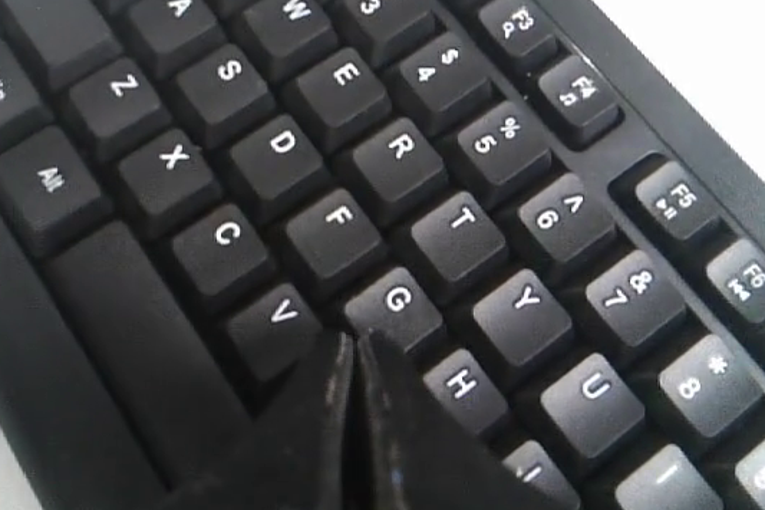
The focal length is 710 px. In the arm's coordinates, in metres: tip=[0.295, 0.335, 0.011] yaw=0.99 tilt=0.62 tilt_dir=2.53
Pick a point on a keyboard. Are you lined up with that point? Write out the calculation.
Keyboard: pixel (197, 137)
Where the gripper would land, going straight down: (352, 421)
Error right in the image ~ -0.031 m
Error up in the image ~ 0.054 m
Image right, in the arm's axes = (cos(yaw), sin(yaw)) = (cos(0.99), sin(0.99)) = (0.549, 0.836)
Image up, in the arm's axes = (-sin(yaw), cos(yaw)) = (-0.836, 0.549)
Move = error right * image right + error up * image up = -0.031 * (0.549, 0.836) + 0.054 * (-0.836, 0.549) = (-0.062, 0.004) m
Target = tip + move = (0.295, 0.335) + (-0.062, 0.004) = (0.233, 0.339) m
Length of the move = sqrt((-0.062)**2 + 0.004**2) = 0.062 m
Lined up (within 0.02 m)? 0.062 >= 0.02, so no
